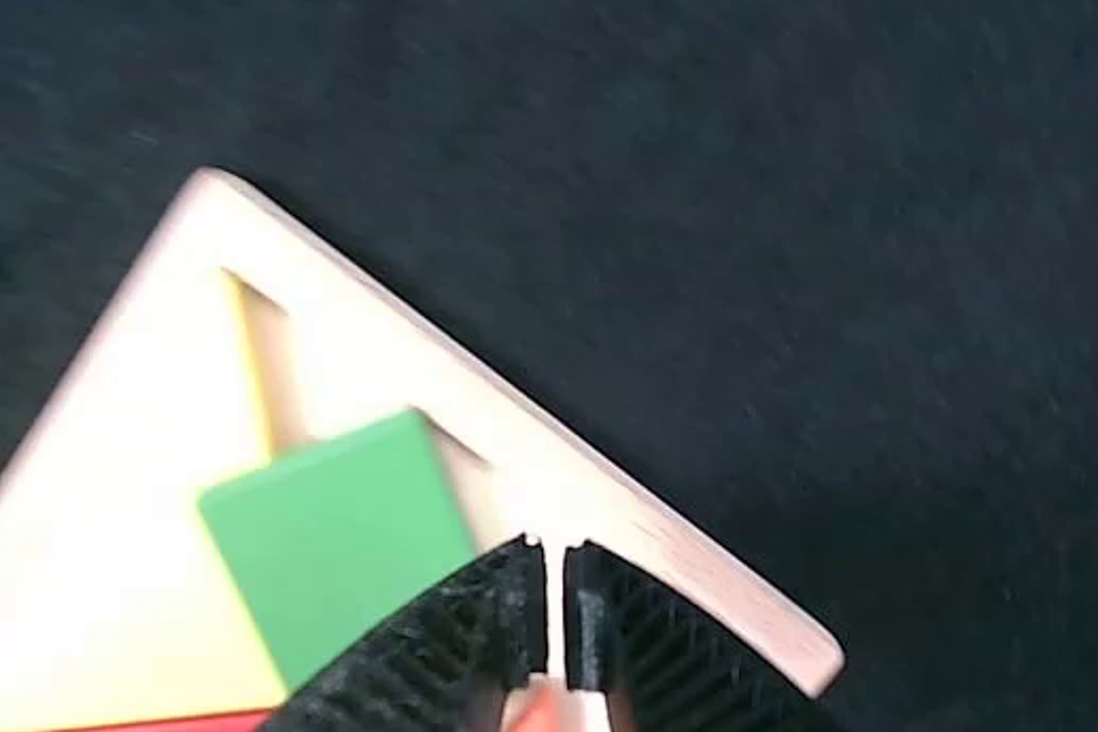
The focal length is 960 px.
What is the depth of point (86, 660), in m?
0.161
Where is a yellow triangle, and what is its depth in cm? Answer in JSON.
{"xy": [77, 603], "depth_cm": 15.9}
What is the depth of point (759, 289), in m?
0.151
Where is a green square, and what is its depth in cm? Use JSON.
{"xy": [342, 537], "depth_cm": 15.4}
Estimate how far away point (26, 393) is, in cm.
15.5
